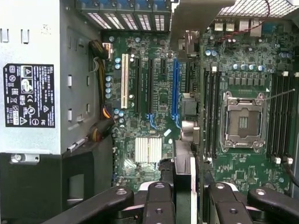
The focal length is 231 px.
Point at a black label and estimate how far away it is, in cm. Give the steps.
Position in the image: (28, 95)
Endpoints: (29, 64), (29, 127)
Size in the image = 127 - 64 = 63 px
True size ≈ 6.4 cm
Distance = focal length · true size / size in the image = 231 · 6.4 / 63 = 23.5 cm
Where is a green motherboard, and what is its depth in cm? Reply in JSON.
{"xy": [160, 110], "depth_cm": 37.9}
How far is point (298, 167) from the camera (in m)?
0.38
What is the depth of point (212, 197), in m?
0.10
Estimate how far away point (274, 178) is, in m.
0.40
